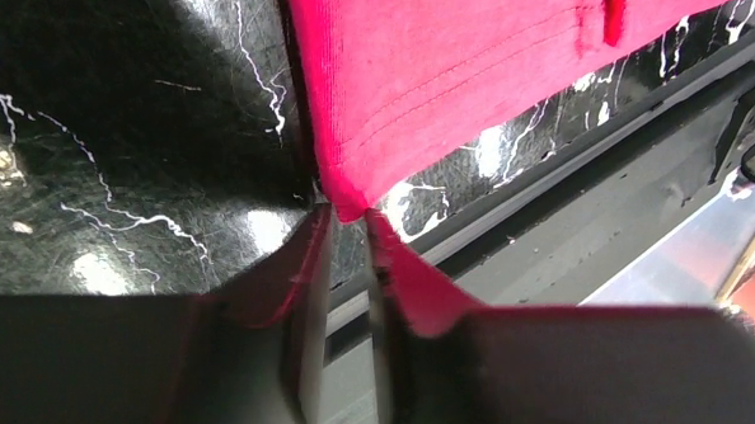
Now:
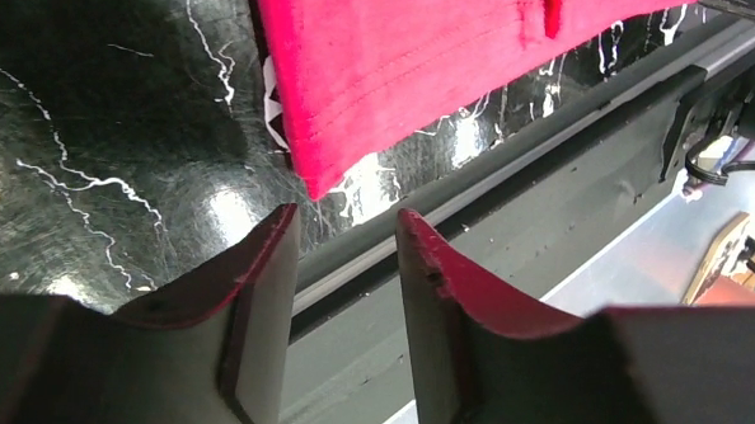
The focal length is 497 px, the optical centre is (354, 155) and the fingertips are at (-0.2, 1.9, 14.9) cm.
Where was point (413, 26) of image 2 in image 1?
[462, 37]
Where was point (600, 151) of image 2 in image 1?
[651, 156]
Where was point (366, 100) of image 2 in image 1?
[406, 119]
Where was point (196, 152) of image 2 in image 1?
[243, 185]
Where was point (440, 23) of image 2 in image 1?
[491, 33]
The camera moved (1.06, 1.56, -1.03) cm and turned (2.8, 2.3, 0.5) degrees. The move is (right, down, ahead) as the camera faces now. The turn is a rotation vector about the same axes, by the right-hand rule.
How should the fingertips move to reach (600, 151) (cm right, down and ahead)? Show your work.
Match in image 1: (651, 156)
Lens distortion: small
Corrected for the turn = (651, 156) rotated by (-2.8, -2.3, -0.5) degrees = (625, 178)
Shift in y = 178 - 151 = 27 px
Pixels from centre = 178 - 155 = 23 px
Depth = (focal length * move down - pixels from centre * move ahead) / shift = (497 * 1.56 - 23 * (-1.03)) / 27 = (775.32 - (-23.69)) / 27 = 799.01 / 27 = 29.6 cm
Right of the camera ≈ 14.8 cm
Down from the camera ≈ -0.2 cm
Offset = (right, down, depth) - fingertips = (14.8, -0.2, 29.6) - (-0.2, 1.9, 14.9) = (15.0, -2.1, 14.7) cm
If I closed now, would that point be between the fingertips? no
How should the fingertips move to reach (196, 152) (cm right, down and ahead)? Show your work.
Match in image 1: (243, 185)
Lens distortion: small
Corrected for the turn = (243, 185) rotated by (-2.8, -2.3, -0.5) degrees = (222, 211)
Shift in y = 211 - 152 = 59 px
Pixels from centre = 211 - 155 = 56 px
Depth = (focal length * move down - pixels from centre * move ahead) / shift = (497 * 1.56 - 56 * (-1.03)) / 59 = (775.32 - (-57.68)) / 59 = 833 / 59 = 14.1 cm
Right of the camera = (x - centre x) * depth / focal length = (196 - 354) * 14.1 / 497 = -4.5 cm
Down from the camera = (y - centre y) * depth / focal length = (152 - 155) * 14.1 / 497 = -0.1 cm
Offset = (right, down, depth) - fingertips = (-4.5, -0.1, 14.1) - (-0.2, 1.9, 14.9) = (-4.3, -2.0, -0.8) cm
If I closed now, would that point be between the fingertips? no
